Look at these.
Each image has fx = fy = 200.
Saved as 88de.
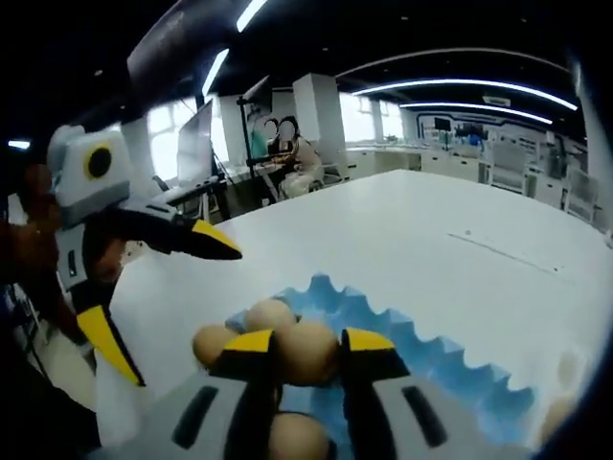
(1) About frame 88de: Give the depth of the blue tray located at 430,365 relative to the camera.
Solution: The distance from the camera to the blue tray located at 430,365 is 98 millimetres.
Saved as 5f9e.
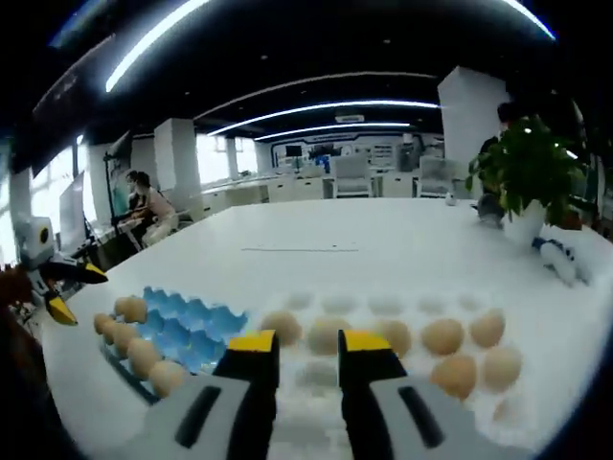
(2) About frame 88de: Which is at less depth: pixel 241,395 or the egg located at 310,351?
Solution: Between pixel 241,395 and the egg located at 310,351, the one that comes first in depth is pixel 241,395.
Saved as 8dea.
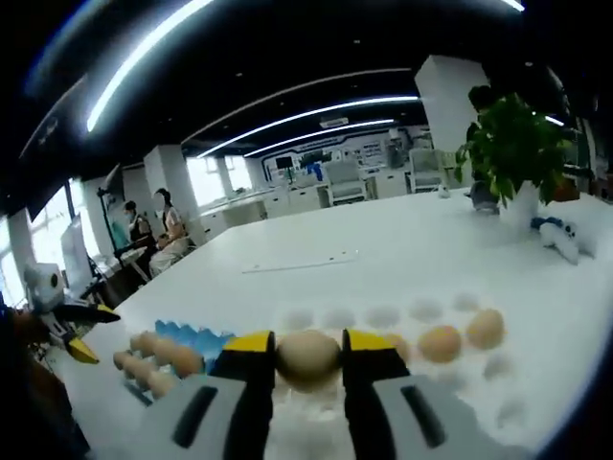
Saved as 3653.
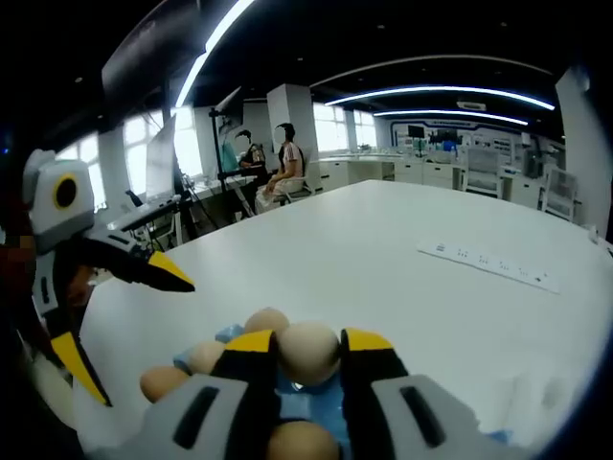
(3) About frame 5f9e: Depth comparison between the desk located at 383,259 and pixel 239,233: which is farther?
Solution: From the camera's viewpoint, the farther of the desk located at 383,259 and pixel 239,233 is pixel 239,233.
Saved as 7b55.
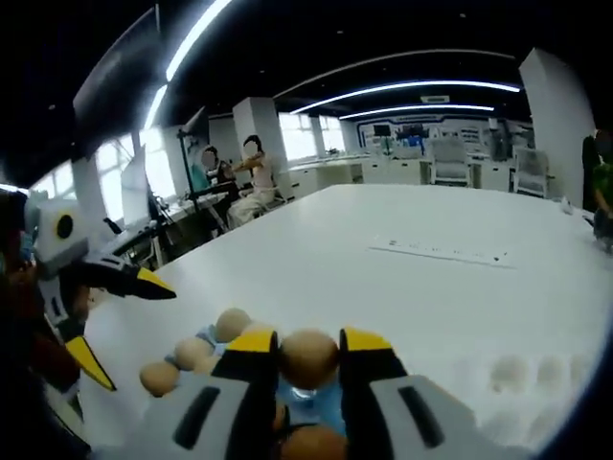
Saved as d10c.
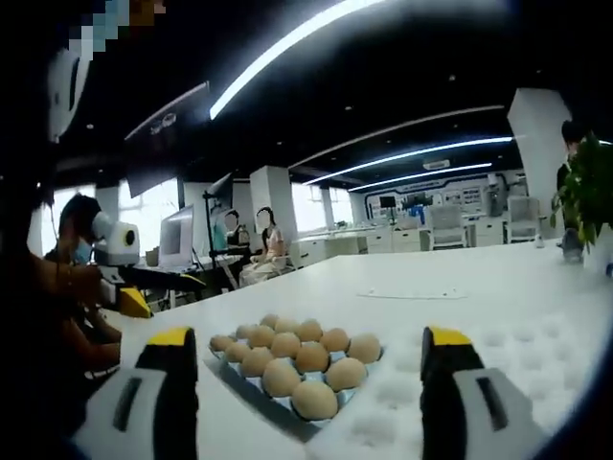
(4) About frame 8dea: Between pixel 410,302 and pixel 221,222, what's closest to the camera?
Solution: Comparing pixel 410,302 and pixel 221,222, the smaller distance from the camera belongs to pixel 410,302.
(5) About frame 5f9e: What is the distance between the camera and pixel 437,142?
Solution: The distance between the camera and pixel 437,142 comes out to 4973 millimetres.
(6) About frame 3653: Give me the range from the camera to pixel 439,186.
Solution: The range from the camera to pixel 439,186 is 1971 millimetres.
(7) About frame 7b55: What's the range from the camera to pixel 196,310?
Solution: The photo places pixel 196,310 at a depth of 273 millimetres.
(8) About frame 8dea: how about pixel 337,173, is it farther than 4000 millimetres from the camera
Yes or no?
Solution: No.
